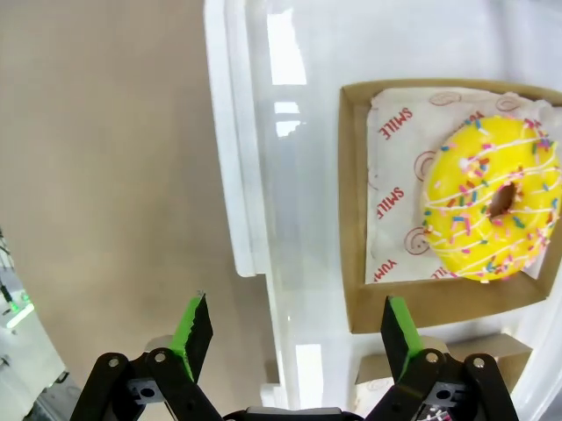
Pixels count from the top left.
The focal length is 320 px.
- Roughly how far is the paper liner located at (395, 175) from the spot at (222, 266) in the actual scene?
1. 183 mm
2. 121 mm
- 2
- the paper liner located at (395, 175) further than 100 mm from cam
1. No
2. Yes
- 2
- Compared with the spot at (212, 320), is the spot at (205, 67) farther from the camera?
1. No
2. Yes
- 1
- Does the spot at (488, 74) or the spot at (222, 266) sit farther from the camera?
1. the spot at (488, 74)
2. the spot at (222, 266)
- 2
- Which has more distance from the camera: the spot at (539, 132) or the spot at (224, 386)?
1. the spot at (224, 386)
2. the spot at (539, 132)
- 1
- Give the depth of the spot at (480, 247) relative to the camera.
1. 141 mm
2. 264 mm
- 1
